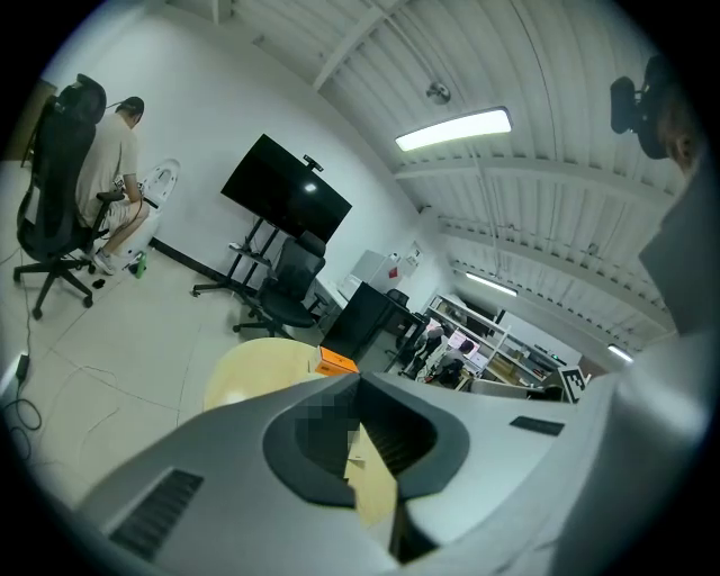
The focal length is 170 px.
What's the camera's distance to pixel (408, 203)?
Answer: 4.02 m.
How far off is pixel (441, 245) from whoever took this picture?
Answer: 5.15 m.
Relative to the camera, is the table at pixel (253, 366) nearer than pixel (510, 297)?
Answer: Yep.
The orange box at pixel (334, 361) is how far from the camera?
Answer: 0.68 m.
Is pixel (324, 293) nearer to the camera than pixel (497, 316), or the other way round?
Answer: Pixel (324, 293).
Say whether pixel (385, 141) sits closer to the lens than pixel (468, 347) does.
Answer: Yep.
